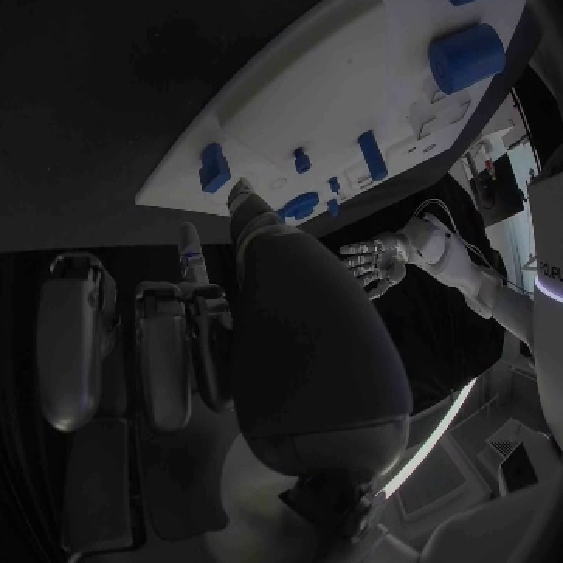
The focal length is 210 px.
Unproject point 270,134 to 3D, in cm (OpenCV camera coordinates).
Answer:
(-0.5, -8.6, 13.9)

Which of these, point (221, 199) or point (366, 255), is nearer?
point (221, 199)

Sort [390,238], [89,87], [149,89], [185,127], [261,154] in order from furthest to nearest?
[390,238], [261,154], [185,127], [149,89], [89,87]

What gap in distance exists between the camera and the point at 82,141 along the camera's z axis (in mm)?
78

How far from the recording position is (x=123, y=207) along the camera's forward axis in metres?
0.16

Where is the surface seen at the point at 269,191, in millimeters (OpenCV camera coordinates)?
(-14, -88, 246)

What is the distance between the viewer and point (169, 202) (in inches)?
7.24

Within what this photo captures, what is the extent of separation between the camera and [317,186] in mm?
296

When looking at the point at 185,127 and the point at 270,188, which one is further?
the point at 270,188

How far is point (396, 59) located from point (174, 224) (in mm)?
275

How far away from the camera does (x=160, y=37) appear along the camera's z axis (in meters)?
0.06

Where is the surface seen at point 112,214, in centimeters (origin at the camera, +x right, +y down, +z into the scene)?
(-16.7, -5.2, 15.9)

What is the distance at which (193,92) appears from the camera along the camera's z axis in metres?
0.10

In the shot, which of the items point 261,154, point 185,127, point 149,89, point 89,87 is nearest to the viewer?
point 89,87

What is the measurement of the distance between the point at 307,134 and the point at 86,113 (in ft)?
0.52

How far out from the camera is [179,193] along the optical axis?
0.18 m

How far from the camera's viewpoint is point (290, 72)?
94 millimetres

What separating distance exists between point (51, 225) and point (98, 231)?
0.06 m

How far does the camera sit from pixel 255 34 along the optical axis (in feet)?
0.26

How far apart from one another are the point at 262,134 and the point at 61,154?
0.14 metres

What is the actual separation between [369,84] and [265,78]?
0.08 m

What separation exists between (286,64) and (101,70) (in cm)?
9.7

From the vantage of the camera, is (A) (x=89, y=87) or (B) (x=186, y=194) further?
(B) (x=186, y=194)
